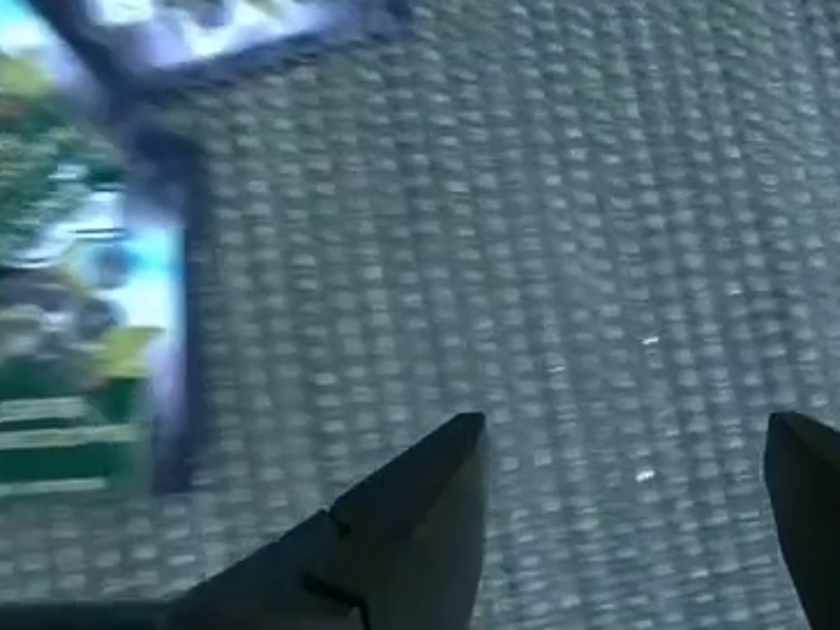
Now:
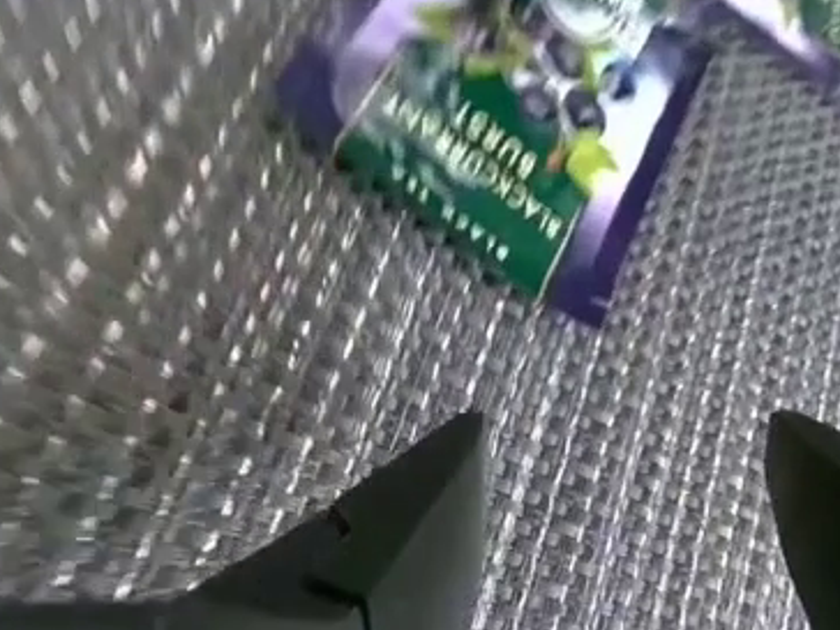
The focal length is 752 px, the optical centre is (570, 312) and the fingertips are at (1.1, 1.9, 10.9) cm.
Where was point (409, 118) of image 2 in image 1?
out of view
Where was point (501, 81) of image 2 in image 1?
[8, 362]
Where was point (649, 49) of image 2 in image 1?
[132, 200]
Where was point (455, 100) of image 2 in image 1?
out of view
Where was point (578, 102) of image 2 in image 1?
[83, 318]
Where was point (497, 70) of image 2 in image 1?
out of view
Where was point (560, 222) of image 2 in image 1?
[134, 418]
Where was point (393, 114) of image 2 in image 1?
out of view
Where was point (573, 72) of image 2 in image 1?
[64, 297]
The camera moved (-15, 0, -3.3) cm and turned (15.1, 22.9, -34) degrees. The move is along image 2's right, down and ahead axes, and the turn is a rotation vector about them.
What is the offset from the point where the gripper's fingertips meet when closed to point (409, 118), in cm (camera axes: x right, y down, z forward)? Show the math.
Match in image 1: out of view, so can't triangulate
Depth ≈ 12.5 cm
Right of the camera = (x - centre x) · depth / focal length = (409 - 570) · 12.5 / 752 = -2.7 cm
Down from the camera = (y - centre y) · depth / focal length = (118 - 312) · 12.5 / 752 = -3.2 cm
Offset = (right, down, depth) - fingertips = (-2.7, -3.2, 12.5) - (1.1, 1.9, 10.9) = (-3.8, -5.1, 1.6) cm
Between the fingers? no
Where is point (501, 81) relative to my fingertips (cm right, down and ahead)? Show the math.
Match in image 1: (8, 362)
Lens distortion: small
Corrected for the turn = (8, 362) rotated by (-15.1, -22.9, 34) degrees = (-622, 12)
Shift in x = -622 - 501 = -1123 px
Pixels from centre = -622 - 570 = -1192 px
Depth = (focal length · move right - pixels from centre · move ahead) / shift = (752 · (-15) - (-1192) · (-3.3)) / (-1123) = (-11280 - 3933.6) / (-1123) = -15213.6 / (-1123) = 13.5 cm
Right of the camera = (x - centre x) · depth / focal length = (501 - 570) · 13.5 / 752 = -1.2 cm
Down from the camera = (y - centre y) · depth / focal length = (81 - 312) · 13.5 / 752 = -4.1 cm
Offset = (right, down, depth) - fingertips = (-1.2, -4.1, 13.5) - (1.1, 1.9, 10.9) = (-2.3, -6.0, 2.6) cm
Between the fingers? no
